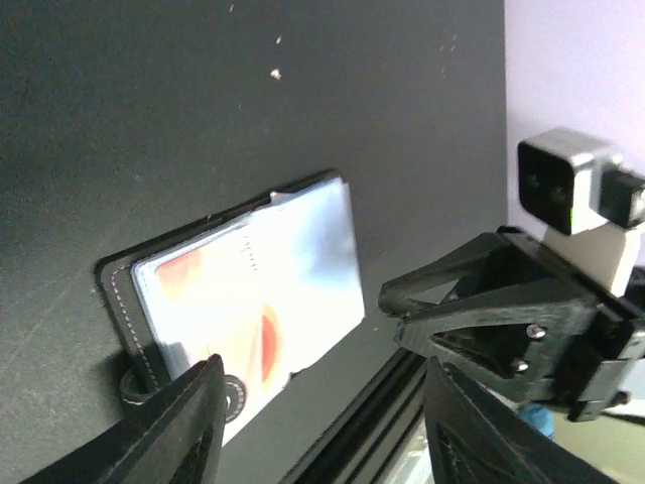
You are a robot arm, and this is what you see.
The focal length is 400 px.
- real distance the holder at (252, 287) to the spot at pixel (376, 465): 0.22 m.
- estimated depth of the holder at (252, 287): 0.19 m.
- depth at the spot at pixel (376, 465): 0.32 m.
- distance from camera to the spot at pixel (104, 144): 0.14 m.
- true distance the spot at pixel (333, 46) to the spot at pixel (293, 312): 0.16 m.
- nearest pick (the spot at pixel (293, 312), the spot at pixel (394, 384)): The spot at pixel (293, 312).
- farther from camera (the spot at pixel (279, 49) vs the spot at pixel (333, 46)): The spot at pixel (333, 46).
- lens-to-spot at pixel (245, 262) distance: 0.19 m.
